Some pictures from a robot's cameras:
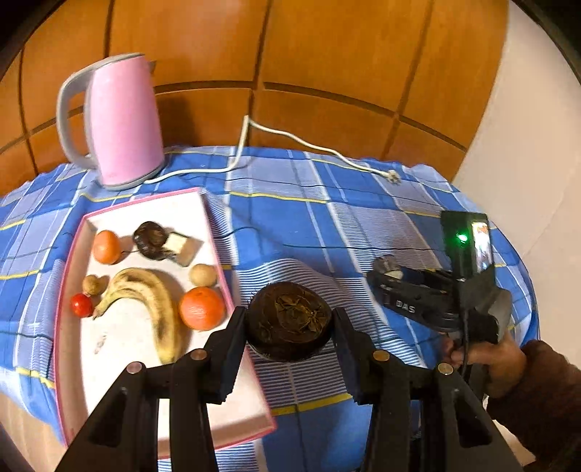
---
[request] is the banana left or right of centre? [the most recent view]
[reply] left
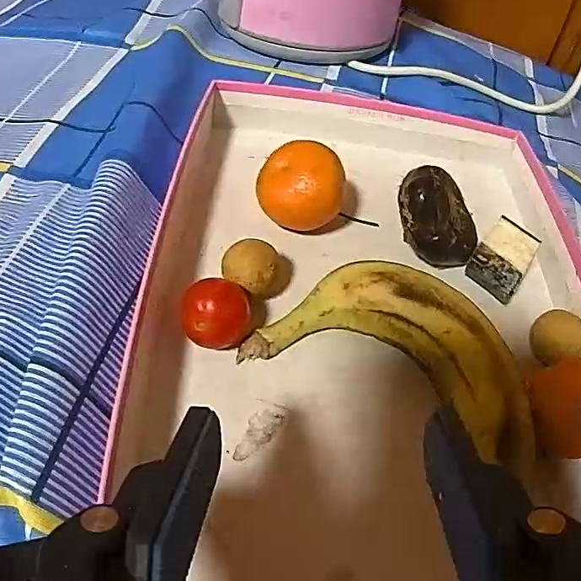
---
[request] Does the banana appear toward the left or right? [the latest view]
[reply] right
